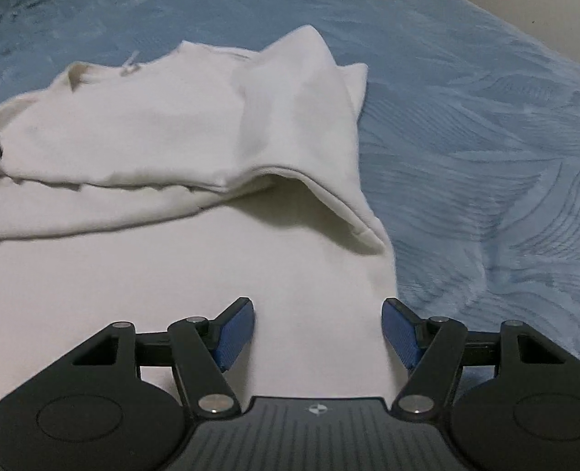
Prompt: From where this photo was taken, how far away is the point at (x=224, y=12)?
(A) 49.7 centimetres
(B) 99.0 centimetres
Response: (A)

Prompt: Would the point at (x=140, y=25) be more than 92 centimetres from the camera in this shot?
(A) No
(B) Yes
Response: (A)

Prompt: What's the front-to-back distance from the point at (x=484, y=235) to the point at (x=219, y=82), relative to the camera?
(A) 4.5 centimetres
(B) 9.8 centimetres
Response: (B)

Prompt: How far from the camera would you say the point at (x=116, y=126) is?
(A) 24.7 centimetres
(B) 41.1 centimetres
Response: (A)

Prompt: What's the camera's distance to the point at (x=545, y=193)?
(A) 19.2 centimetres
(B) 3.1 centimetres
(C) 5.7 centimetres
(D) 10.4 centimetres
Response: (A)

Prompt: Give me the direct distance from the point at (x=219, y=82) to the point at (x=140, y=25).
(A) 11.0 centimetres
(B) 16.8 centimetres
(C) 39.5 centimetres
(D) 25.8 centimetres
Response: (C)

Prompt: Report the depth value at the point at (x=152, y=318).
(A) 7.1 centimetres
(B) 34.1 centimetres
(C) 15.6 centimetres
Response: (C)

